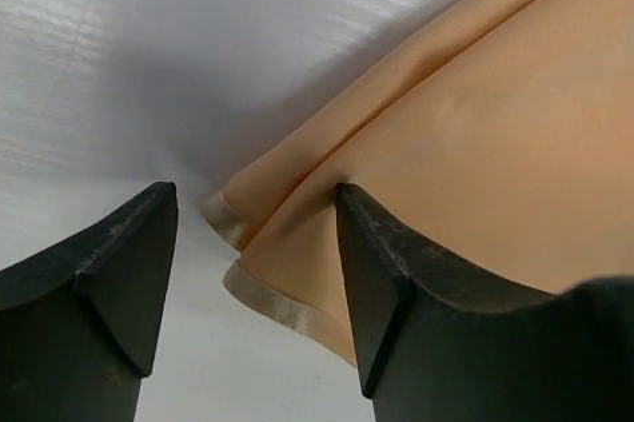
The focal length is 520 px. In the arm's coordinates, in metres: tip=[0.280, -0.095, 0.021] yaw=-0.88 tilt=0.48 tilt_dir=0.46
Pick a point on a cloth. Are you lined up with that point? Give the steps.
Cloth: at (526, 132)
Spot straight below the gripper: (254, 185)
Error right in the picture ≈ 0.083 m
Error up in the picture ≈ 0.011 m
Picture right, in the arm's axes = (cos(yaw), sin(yaw)) = (cos(-0.88), sin(-0.88)) = (0.637, -0.771)
Picture up, in the arm's axes = (-sin(yaw), cos(yaw)) = (0.771, 0.637)
Move = error right × picture right + error up × picture up = 0.083 × (0.637, -0.771) + 0.011 × (0.771, 0.637) = (0.061, -0.057) m
Goal = tip + move = (0.280, -0.095) + (0.061, -0.057) = (0.341, -0.152) m
Length of the move = √(0.061² + (-0.057)²) = 0.083 m
Lined up (within 0.02 m)? 0.083 ≥ 0.02, so no
